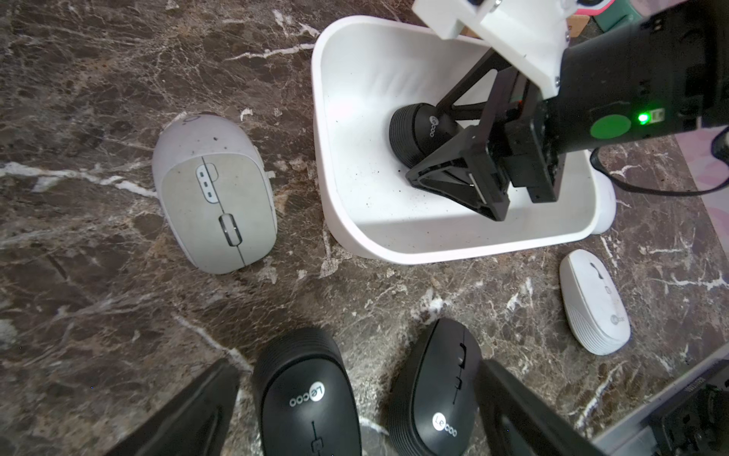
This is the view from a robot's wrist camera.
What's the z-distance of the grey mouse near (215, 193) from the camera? around 0.150 m
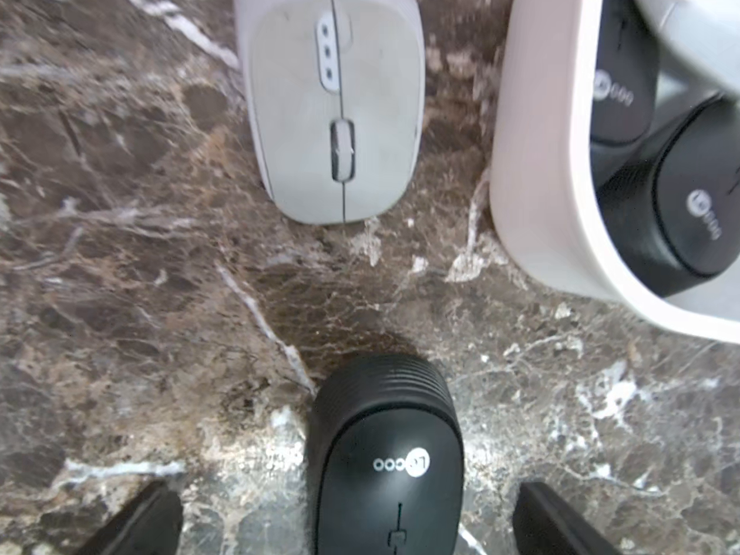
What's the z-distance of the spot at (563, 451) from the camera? around 0.190 m
